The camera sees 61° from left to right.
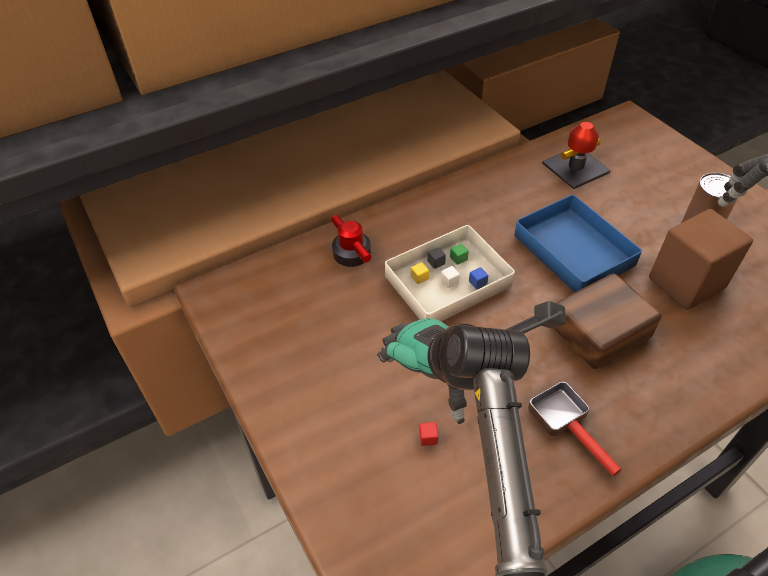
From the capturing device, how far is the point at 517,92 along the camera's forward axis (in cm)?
192.7

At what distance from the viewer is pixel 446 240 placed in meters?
1.18

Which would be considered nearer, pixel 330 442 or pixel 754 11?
pixel 330 442

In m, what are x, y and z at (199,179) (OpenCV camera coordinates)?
(-0.366, -0.215, 1.290)

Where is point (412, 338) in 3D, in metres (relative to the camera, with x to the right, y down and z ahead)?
(0.033, 0.058, 0.745)

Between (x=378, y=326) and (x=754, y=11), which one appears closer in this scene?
(x=378, y=326)

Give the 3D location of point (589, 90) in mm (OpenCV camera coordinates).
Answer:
(664, -639, 2101)

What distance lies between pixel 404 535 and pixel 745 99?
1995mm

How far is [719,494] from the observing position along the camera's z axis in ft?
5.48

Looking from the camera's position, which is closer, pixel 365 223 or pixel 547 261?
pixel 547 261

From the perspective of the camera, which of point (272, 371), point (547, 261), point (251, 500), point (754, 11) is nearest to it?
point (272, 371)

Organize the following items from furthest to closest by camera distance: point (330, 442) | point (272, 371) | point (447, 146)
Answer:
point (447, 146) → point (272, 371) → point (330, 442)

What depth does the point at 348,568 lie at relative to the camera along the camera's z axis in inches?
32.44

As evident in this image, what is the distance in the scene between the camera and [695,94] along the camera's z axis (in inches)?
85.84

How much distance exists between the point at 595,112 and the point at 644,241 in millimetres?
1066

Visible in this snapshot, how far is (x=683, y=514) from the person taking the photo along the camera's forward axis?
1670mm

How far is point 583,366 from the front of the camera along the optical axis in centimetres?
101.9

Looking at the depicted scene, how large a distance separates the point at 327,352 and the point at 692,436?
55.7 centimetres

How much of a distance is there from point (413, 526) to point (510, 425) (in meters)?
0.35

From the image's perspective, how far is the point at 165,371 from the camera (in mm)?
1229

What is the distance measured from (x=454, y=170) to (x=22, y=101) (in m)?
0.79

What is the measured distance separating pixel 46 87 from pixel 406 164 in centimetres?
64.7

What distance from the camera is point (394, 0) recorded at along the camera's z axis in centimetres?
122.3
